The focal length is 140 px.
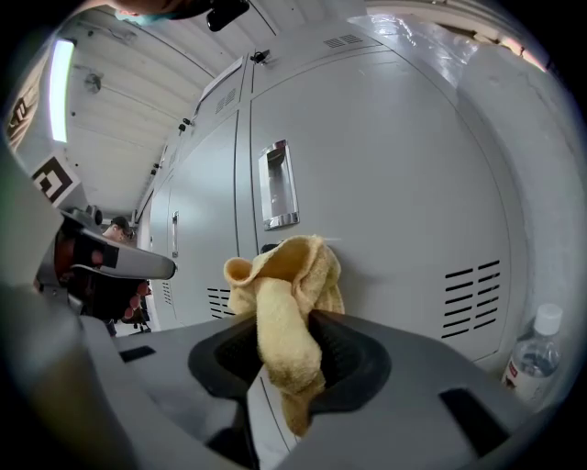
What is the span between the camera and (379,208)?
0.336 ft

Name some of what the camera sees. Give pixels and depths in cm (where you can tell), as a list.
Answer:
- water bottle [532, 357]
- bunched yellow cloth [284, 294]: 8.9 cm

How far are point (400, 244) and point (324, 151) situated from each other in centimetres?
11.1

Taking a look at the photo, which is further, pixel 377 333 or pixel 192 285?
pixel 192 285

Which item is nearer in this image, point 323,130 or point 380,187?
point 380,187

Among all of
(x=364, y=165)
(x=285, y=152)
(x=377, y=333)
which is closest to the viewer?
(x=377, y=333)

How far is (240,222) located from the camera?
0.167 meters

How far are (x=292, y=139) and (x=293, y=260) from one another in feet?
0.449

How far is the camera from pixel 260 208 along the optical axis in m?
0.155

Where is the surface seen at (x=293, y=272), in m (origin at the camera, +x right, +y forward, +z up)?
(0.000, 0.103, -0.025)

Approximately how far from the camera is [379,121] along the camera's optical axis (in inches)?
3.95

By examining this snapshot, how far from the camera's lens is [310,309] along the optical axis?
9.5cm

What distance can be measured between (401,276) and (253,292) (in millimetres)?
116

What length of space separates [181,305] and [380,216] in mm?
401

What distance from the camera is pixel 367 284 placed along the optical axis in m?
0.104

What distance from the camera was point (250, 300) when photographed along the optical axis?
10.0 cm

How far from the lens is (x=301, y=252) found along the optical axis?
0.102 meters

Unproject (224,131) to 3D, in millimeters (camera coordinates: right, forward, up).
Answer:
(-130, 208, 202)
